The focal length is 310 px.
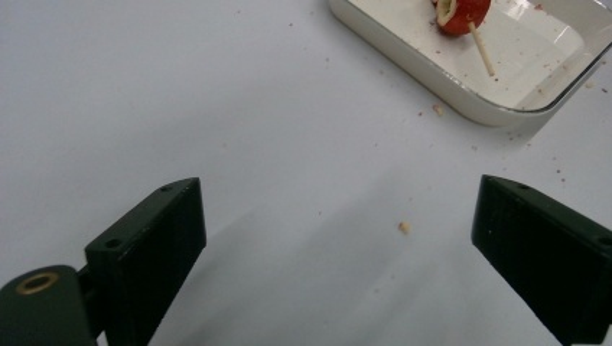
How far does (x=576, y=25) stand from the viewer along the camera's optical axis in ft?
0.695

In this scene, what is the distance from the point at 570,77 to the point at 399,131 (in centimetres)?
12.3

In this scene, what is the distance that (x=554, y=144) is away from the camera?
0.526 ft

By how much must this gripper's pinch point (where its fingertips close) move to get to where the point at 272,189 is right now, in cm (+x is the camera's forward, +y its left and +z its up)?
(1.5, 2.4, 0.1)

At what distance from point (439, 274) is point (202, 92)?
0.131 metres

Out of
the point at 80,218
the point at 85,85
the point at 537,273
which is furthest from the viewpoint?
the point at 85,85

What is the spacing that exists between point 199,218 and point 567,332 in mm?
90

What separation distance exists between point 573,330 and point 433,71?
122 mm

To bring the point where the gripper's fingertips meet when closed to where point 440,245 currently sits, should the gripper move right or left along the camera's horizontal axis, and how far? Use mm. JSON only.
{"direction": "right", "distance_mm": 44}

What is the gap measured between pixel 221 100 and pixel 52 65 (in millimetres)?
82

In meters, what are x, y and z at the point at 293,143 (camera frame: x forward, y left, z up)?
(0.142, 0.006, 0.013)

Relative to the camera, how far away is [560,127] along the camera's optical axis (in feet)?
0.548

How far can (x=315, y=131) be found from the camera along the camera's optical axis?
146 millimetres

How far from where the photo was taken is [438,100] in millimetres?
166

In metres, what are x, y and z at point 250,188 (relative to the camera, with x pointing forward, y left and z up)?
(0.128, 0.023, -0.006)

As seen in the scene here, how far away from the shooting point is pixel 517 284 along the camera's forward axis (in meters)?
0.077

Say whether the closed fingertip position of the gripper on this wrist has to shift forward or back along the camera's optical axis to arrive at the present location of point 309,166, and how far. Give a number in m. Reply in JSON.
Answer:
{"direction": "forward", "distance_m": 0.023}

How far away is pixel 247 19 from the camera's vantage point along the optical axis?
18.2 cm

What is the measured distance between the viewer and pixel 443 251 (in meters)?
0.124

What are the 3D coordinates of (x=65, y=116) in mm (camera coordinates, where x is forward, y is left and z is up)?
(135, 105, 25)

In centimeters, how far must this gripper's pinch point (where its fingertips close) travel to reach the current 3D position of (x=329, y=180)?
2.1

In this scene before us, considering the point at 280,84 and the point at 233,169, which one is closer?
the point at 233,169

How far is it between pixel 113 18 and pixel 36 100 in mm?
63

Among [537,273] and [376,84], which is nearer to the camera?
[537,273]

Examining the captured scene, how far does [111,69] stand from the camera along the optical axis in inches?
5.95

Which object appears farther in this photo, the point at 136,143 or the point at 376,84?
the point at 376,84

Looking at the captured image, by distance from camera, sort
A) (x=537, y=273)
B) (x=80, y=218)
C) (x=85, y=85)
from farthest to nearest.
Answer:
(x=85, y=85), (x=80, y=218), (x=537, y=273)
